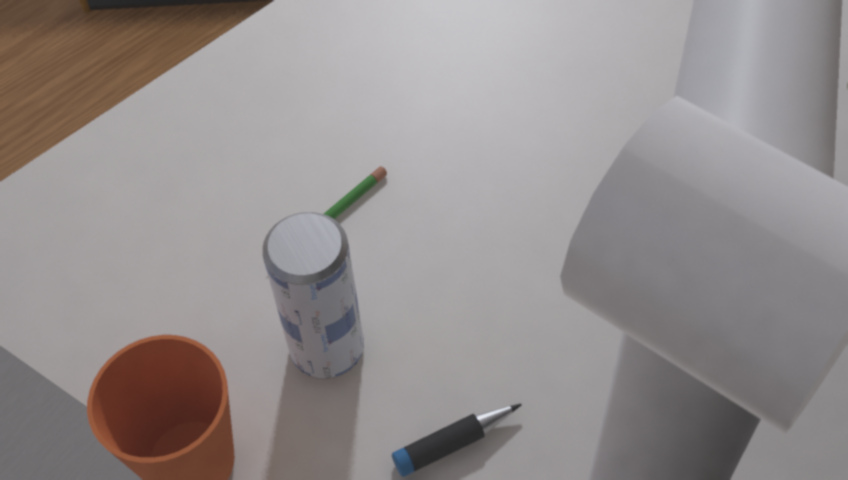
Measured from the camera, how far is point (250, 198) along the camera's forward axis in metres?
0.882

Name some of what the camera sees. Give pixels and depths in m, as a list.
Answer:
- marker (448,439): 0.748 m
- cup (164,410): 0.755 m

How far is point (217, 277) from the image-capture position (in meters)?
0.844

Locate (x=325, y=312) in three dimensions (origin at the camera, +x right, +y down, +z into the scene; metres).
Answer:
(-0.062, 0.046, 0.717)

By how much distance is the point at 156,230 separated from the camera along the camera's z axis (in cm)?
86.9

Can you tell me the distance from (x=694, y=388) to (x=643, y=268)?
0.175 ft

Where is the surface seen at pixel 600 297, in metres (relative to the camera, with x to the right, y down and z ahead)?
(0.048, 0.016, 0.309)

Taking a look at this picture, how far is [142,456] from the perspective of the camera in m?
0.746

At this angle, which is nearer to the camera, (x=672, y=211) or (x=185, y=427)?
(x=672, y=211)

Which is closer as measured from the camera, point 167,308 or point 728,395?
point 728,395

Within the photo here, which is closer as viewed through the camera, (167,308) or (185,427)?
(185,427)

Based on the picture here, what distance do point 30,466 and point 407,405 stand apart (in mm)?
255

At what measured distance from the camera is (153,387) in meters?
0.734

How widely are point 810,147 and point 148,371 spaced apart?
50.4 cm

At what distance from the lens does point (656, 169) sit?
0.294 meters

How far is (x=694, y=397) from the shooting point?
333 millimetres

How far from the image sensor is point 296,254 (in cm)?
69.2

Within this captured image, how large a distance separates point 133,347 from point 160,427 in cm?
8.6
